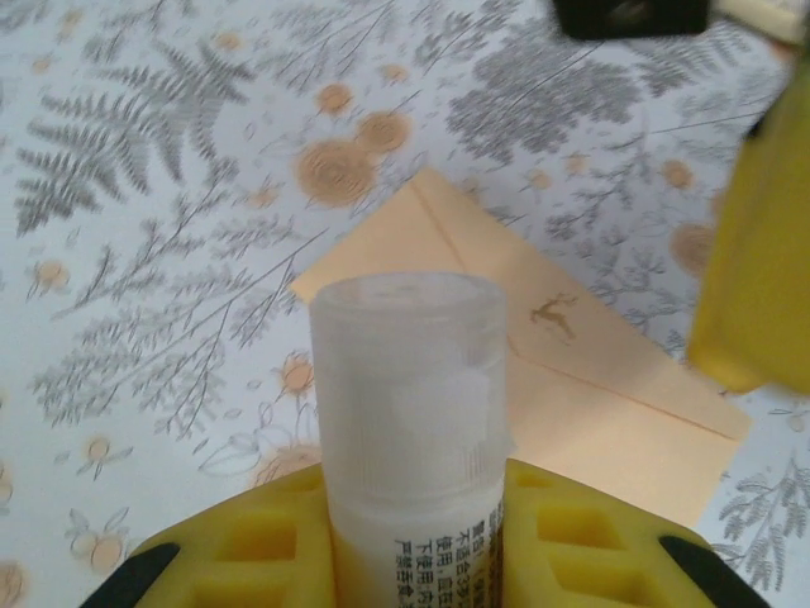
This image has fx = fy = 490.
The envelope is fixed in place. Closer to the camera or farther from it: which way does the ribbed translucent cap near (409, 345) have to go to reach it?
farther
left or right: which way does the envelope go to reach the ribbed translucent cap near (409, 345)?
left
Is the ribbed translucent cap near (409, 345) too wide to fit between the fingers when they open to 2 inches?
no
